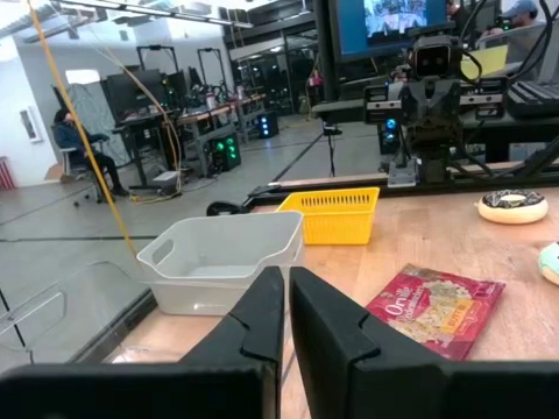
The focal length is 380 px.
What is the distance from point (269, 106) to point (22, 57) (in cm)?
353.7

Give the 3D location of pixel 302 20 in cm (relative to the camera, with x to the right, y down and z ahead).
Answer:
(29.9, -259.5, 521.6)

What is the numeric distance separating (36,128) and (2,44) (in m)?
1.173

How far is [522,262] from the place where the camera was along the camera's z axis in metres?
0.454

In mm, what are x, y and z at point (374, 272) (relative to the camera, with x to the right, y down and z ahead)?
(117, 79, 481)

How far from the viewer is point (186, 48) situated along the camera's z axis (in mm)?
5336

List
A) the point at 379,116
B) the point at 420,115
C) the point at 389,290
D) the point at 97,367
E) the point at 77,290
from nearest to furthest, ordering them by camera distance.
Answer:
1. the point at 97,367
2. the point at 77,290
3. the point at 389,290
4. the point at 420,115
5. the point at 379,116

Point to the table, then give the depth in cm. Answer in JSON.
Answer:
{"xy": [431, 250], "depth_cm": 51.3}

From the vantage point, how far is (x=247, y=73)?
17.863 feet

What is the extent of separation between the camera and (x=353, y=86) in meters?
1.165

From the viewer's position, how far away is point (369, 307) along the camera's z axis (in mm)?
402

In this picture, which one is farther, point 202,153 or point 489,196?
point 202,153

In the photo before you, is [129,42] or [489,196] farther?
[129,42]

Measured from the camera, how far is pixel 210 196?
149.81 inches

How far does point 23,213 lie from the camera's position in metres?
4.443

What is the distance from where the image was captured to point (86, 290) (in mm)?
379

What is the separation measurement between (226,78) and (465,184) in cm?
523.9

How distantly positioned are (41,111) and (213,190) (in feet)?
10.631
